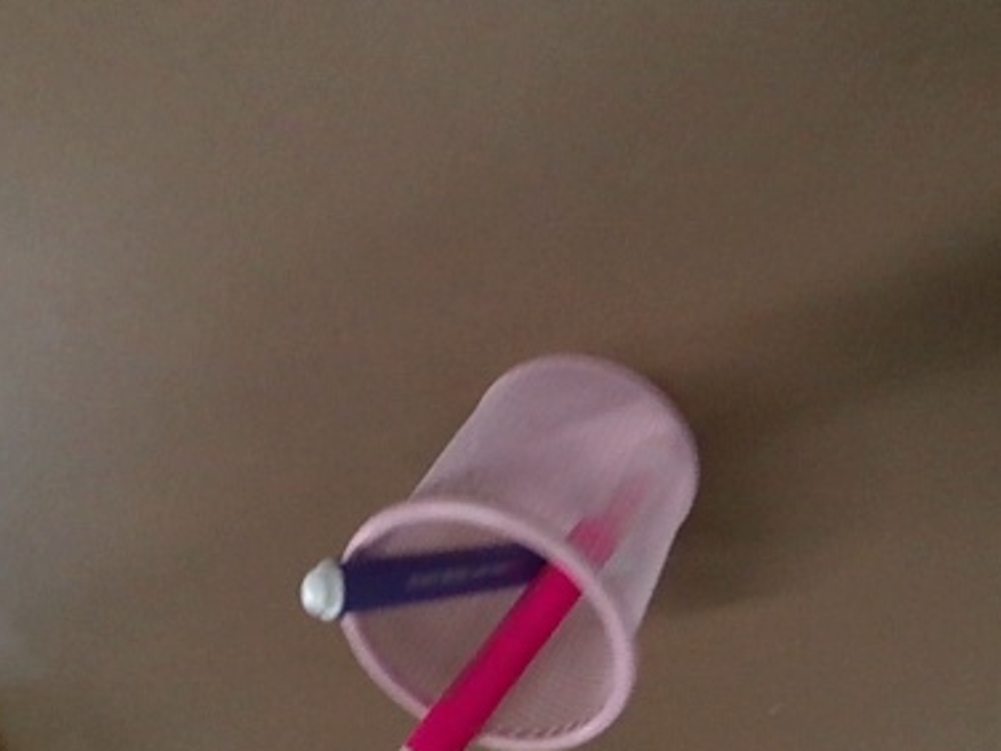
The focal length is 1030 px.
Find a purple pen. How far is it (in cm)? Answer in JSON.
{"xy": [429, 579], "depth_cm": 27.8}
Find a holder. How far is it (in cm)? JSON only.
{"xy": [624, 470], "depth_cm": 31.7}
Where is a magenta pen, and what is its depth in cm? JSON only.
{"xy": [501, 664], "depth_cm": 27.6}
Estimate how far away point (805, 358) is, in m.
0.303
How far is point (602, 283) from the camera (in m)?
0.316
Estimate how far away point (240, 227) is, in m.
0.358
